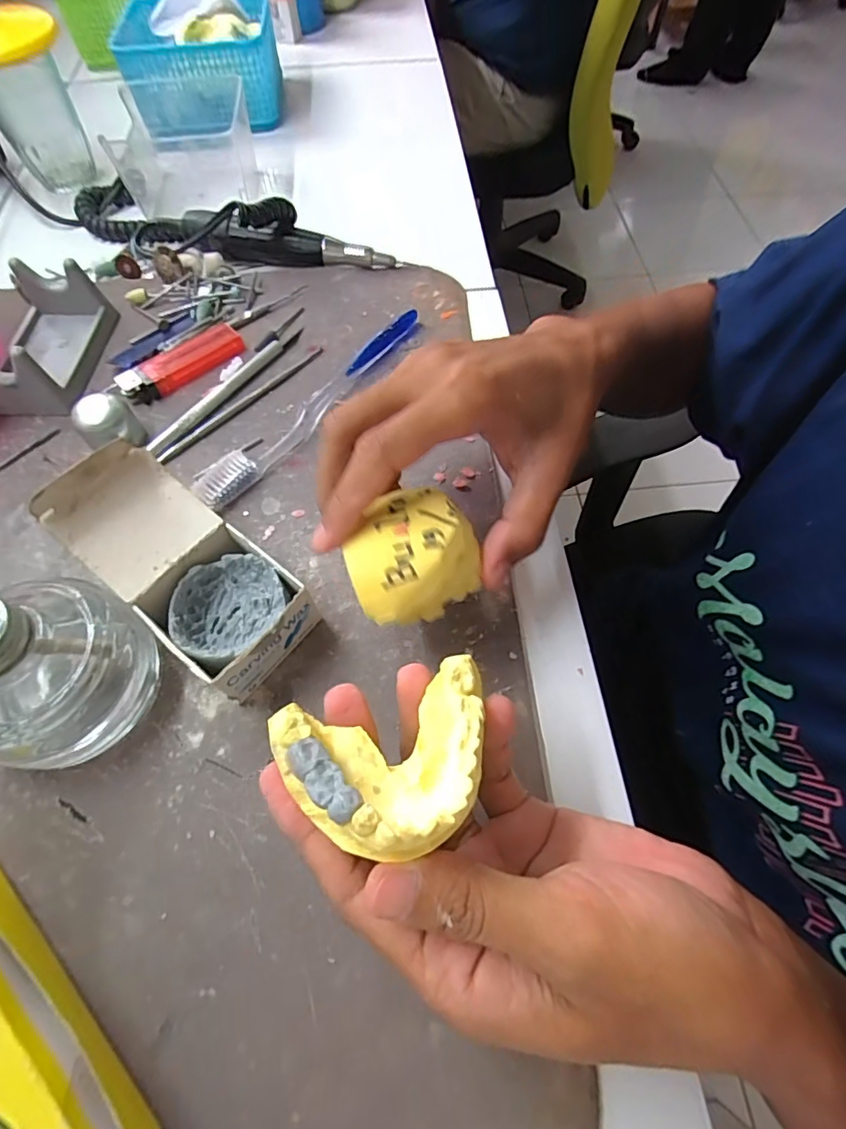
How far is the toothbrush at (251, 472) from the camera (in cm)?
31.6
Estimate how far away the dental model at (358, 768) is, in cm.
15.1
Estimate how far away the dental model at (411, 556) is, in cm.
20.9
